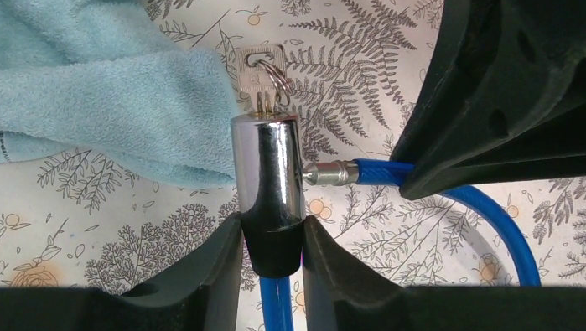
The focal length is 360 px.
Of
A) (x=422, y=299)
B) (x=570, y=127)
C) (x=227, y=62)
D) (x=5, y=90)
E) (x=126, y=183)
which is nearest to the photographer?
(x=422, y=299)

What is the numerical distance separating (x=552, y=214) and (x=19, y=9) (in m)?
0.38

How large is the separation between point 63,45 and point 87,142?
62 millimetres

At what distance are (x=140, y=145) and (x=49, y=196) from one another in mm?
73

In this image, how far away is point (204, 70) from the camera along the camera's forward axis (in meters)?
0.21

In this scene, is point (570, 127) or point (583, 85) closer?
point (583, 85)

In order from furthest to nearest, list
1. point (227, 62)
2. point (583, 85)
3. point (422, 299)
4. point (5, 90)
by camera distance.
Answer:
point (227, 62)
point (5, 90)
point (583, 85)
point (422, 299)

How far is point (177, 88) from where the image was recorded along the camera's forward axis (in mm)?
206

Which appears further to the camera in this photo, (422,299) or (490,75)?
(490,75)

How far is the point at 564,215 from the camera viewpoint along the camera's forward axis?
10.99 inches

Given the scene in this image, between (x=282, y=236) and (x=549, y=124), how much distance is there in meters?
0.10

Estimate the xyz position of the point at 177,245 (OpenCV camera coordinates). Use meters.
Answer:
(-0.074, 0.051, 0.225)

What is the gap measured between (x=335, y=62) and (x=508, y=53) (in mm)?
182

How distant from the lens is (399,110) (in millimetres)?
268

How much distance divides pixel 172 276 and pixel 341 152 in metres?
0.19

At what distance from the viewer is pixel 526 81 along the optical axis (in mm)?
87

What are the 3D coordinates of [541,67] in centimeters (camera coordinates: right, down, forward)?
(5.1, -2.0, 7.7)

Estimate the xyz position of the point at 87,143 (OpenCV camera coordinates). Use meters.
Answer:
(-0.112, -0.012, 0.192)

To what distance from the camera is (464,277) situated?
0.843 ft

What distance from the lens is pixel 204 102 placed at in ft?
0.70

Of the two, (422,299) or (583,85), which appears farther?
(583,85)

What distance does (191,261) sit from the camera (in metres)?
0.09

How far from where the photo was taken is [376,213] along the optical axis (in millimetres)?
252
